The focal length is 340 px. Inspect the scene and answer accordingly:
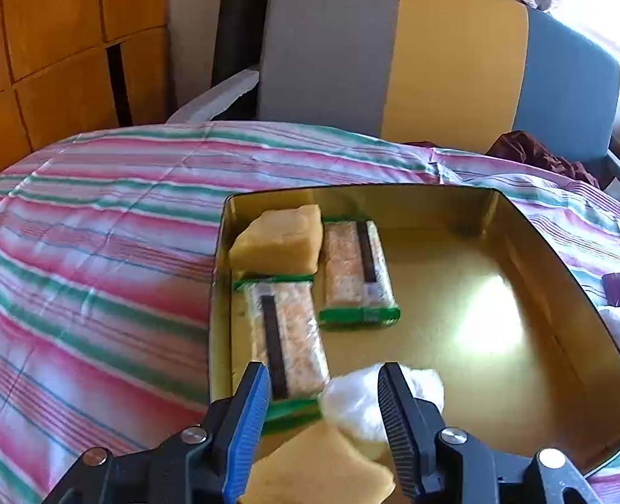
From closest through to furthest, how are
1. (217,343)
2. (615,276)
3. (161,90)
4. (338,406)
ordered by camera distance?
(338,406), (217,343), (615,276), (161,90)

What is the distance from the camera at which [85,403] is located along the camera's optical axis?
0.623 ft

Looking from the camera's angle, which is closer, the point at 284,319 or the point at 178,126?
the point at 284,319

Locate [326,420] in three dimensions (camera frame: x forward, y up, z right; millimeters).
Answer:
(161, -87, 8)

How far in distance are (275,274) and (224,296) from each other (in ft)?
0.150

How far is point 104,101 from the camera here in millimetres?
878

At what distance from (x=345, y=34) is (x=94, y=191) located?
2.504 feet

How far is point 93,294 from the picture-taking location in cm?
26.8

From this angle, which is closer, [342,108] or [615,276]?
[615,276]

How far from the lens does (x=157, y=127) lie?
52.5 centimetres

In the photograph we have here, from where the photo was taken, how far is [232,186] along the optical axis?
15.33 inches

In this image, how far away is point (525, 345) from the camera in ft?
0.765

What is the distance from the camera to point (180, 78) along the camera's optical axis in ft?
3.968

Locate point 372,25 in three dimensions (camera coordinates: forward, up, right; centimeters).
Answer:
(77.0, 62.6, 16.2)

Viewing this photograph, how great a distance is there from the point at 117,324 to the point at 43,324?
8.7cm

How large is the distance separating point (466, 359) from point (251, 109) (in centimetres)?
95.6

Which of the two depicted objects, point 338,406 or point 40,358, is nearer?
point 338,406

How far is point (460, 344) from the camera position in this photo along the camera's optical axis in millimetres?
237

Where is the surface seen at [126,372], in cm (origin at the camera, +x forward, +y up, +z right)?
(21.4, -8.6, -13.7)

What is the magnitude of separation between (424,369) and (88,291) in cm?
30.0

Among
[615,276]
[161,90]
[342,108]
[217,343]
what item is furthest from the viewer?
[161,90]

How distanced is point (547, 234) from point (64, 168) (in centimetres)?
73.5

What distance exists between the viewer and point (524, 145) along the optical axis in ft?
1.984
